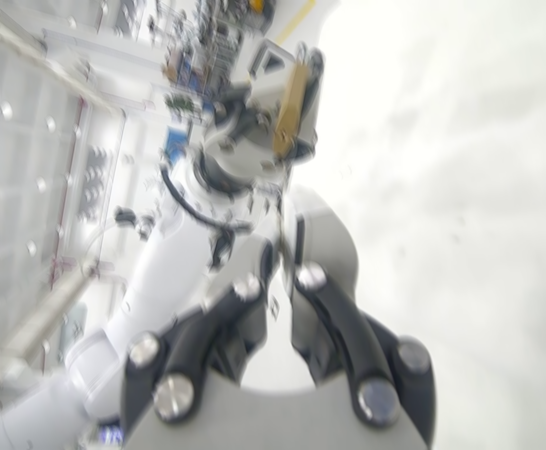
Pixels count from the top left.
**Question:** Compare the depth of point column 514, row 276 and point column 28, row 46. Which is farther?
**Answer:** Point column 28, row 46

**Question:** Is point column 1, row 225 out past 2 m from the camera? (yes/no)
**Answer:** Yes

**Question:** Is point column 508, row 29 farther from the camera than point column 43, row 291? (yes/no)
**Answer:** No

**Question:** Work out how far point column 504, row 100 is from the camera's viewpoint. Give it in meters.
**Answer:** Roughly 0.225 m

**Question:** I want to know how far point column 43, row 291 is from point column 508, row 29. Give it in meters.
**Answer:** Roughly 7.000 m

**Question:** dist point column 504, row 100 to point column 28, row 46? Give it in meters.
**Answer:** Roughly 5.107 m

